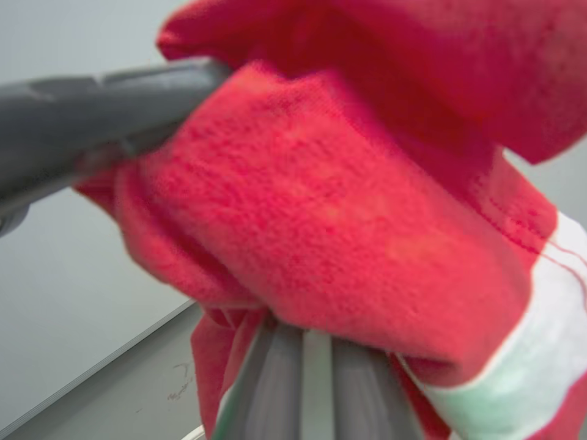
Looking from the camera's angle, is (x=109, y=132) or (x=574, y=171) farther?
(x=574, y=171)

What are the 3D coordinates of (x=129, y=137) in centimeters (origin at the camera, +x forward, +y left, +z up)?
(6.1, 3.3, 1.7)

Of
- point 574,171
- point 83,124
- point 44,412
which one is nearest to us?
point 83,124

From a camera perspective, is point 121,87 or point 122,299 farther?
point 122,299

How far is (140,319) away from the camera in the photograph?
23.89 inches

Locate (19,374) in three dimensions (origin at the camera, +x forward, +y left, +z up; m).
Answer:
(0.453, 0.419, -0.238)

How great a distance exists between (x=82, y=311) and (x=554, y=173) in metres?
0.782

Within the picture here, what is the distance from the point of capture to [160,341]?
70.1 centimetres

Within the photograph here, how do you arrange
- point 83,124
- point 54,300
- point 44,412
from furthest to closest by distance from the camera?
point 44,412, point 54,300, point 83,124

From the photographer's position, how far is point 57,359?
1.624 ft

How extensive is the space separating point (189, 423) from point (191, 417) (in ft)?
0.037

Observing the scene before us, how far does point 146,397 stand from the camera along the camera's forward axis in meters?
0.585

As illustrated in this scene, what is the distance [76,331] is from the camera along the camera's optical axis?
20.02 inches

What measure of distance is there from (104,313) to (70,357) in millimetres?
86

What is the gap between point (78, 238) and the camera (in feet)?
1.540

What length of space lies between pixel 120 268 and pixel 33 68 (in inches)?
12.91

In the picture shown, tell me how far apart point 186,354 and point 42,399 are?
25.2 centimetres

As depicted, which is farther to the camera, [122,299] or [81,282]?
[122,299]

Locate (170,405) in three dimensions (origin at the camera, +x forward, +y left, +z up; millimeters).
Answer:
(571, 233, -354)

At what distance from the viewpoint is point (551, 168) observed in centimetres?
42.2

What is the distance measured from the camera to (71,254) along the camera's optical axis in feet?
1.540

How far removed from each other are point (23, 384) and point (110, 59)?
52.0 centimetres

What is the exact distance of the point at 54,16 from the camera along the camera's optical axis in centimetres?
40.8
